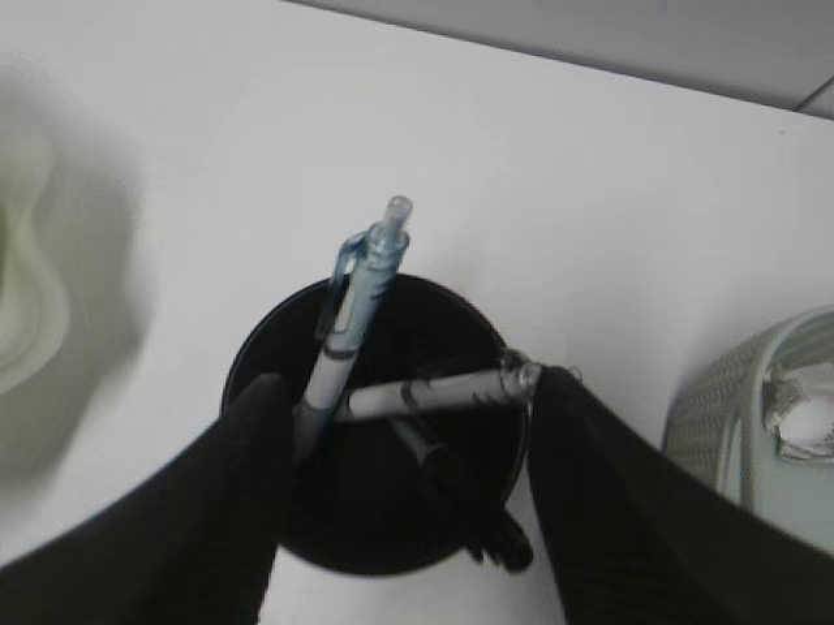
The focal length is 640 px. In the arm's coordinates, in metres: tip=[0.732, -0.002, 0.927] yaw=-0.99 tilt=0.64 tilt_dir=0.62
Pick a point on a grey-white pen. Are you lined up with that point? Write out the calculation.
Grey-white pen: pixel (437, 392)
Where the gripper would land if it went straight down: (417, 423)
Gap right in the image ≈ 0.005 m
Gap up in the image ≈ 0.008 m
Image right, in the arm's axes = (cos(yaw), sin(yaw)) = (cos(-0.99), sin(-0.99)) = (0.549, -0.836)
Image up, in the arm's axes = (-sin(yaw), cos(yaw)) = (0.836, 0.549)
Move = gap right × image right + gap up × image up = 0.005 × (0.549, -0.836) + 0.008 × (0.836, 0.549) = (0.009, 0.000) m
Target = tip + move = (0.732, -0.002) + (0.009, 0.000) = (0.741, -0.002) m
Length of the move = √(0.009² + 0.000²) = 0.009 m
Lined up (within 0.02 m)? 0.009 < 0.02, so yes
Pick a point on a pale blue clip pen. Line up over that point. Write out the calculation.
Pale blue clip pen: pixel (352, 324)
Where the gripper would land if it went straight down: (417, 423)
Gap right in the image ≈ -0.017 m
Gap up in the image ≈ 0.027 m
Image right, in the arm's axes = (cos(yaw), sin(yaw)) = (cos(-0.99), sin(-0.99)) = (0.549, -0.836)
Image up, in the arm's axes = (-sin(yaw), cos(yaw)) = (0.836, 0.549)
Move = gap right × image right + gap up × image up = -0.017 × (0.549, -0.836) + 0.027 × (0.836, 0.549) = (0.013, 0.029) m
Target = tip + move = (0.732, -0.002) + (0.013, 0.029) = (0.745, 0.027) m
Length of the move = √(0.013² + 0.029²) = 0.032 m
Lined up before the move (within 0.02 m)? 0.032 ≥ 0.02, so no
